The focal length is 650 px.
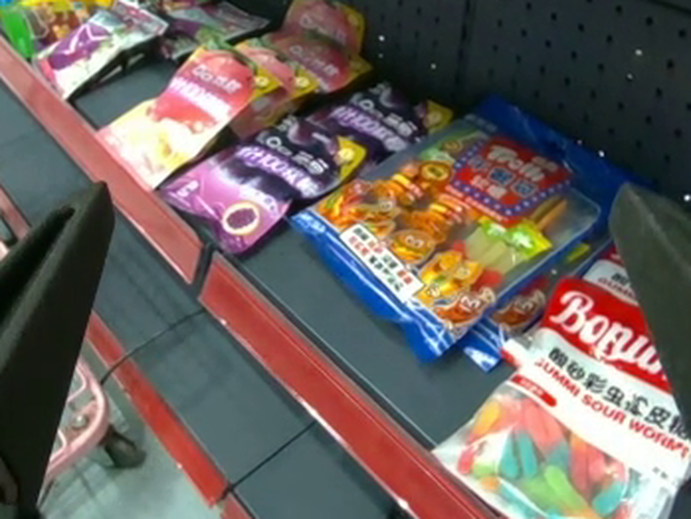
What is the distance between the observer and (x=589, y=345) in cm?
42.5

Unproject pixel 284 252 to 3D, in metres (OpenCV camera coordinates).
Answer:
(-0.049, -0.005, 0.522)

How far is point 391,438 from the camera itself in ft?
1.419

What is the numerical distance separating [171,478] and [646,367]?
28.66 inches

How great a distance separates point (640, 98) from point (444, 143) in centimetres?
15.3

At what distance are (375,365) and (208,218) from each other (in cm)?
18.8

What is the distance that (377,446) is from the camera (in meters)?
0.442

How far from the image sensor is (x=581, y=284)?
0.450 m

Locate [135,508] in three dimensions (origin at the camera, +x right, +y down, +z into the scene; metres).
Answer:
(-0.295, 0.349, 0.917)

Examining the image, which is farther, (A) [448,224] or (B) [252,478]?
(B) [252,478]

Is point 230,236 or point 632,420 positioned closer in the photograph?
point 632,420

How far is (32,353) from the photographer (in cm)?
8.8

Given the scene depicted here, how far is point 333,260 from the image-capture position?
48.8 cm

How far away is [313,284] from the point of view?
50.2cm

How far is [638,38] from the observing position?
0.485m

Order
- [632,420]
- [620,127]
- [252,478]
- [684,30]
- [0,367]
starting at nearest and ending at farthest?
[0,367] → [632,420] → [684,30] → [620,127] → [252,478]

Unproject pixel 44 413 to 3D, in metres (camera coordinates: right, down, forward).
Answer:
(-0.043, 0.022, 0.092)

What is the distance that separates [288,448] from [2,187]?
0.698 m

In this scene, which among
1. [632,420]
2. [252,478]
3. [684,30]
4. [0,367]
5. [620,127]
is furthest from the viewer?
[252,478]

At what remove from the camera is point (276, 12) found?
81.5 cm

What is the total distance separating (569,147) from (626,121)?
48 mm

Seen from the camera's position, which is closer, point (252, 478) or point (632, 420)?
point (632, 420)

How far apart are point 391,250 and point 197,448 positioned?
0.513 metres
